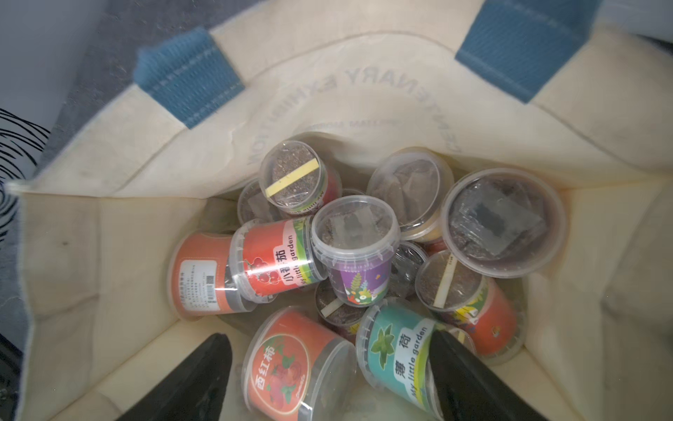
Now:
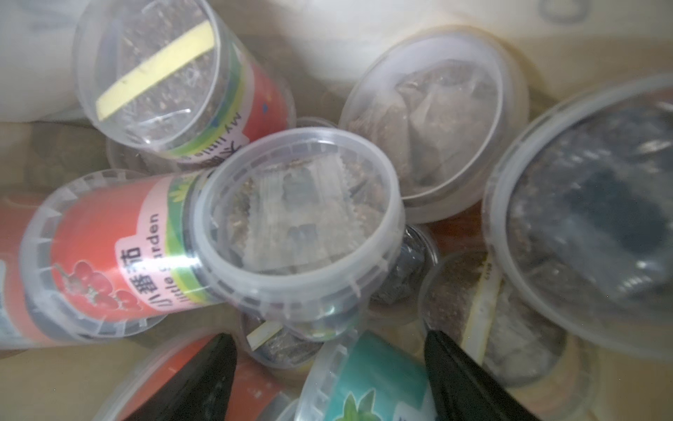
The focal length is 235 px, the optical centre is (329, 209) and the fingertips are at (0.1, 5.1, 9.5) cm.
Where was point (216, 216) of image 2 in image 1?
[317, 234]
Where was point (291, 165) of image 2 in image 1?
[346, 213]
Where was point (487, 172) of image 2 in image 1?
[439, 211]
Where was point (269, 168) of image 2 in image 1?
[336, 214]
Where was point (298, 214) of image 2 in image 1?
[353, 232]
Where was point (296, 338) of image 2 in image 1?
[349, 308]
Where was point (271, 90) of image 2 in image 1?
[333, 179]
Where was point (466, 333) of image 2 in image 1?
[438, 292]
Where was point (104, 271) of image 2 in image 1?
[267, 261]
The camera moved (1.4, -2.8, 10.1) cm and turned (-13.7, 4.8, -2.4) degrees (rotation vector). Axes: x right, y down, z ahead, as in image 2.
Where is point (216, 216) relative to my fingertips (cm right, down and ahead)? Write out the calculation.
Match in image 1: (317, 234)
Lens distortion: small
With the camera's turn undone = (317, 234) rotated by (13.7, -4.8, 2.4) degrees = (297, 177)
Parallax in x = 297 - 216 = 81 px
Pixels from centre = 297 - 329 = -32 px
Depth = (focal length * move right - pixels from centre * move ahead) / parallax = (235 * 1.4 - (-32) * 10.1) / 81 = (329 - (-323.2)) / 81 = 652.2 / 81 = 8.1 cm
Right of the camera = (x - centre x) * depth / focal length = (216 - 329) * 8.1 / 235 = -3.9 cm
Down from the camera = (y - centre y) * depth / focal length = (216 - 209) * 8.1 / 235 = 0.2 cm
Offset = (right, down, depth) - fingertips = (-3.9, 0.2, 8.1) - (0.1, 5.1, 9.5) = (-4.0, -4.9, -1.4) cm
Is that point where the fingertips would close? no
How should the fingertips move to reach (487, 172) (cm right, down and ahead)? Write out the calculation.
Match in image 1: (439, 211)
Lens distortion: small
With the camera's turn undone = (439, 211) rotated by (13.7, -4.8, 2.4) degrees = (419, 159)
Parallax in x = 419 - 487 = -68 px
Pixels from centre = 419 - 329 = 90 px
Depth = (focal length * move right - pixels from centre * move ahead) / parallax = (235 * 1.4 - 90 * 10.1) / (-68) = (329 - 909) / (-68) = -580 / (-68) = 8.5 cm
Right of the camera = (x - centre x) * depth / focal length = (487 - 329) * 8.5 / 235 = 5.7 cm
Down from the camera = (y - centre y) * depth / focal length = (172 - 209) * 8.5 / 235 = -1.3 cm
Offset = (right, down, depth) - fingertips = (5.7, -1.3, 8.5) - (0.1, 5.1, 9.5) = (5.6, -6.4, -1.0) cm
Is that point where the fingertips would close? no
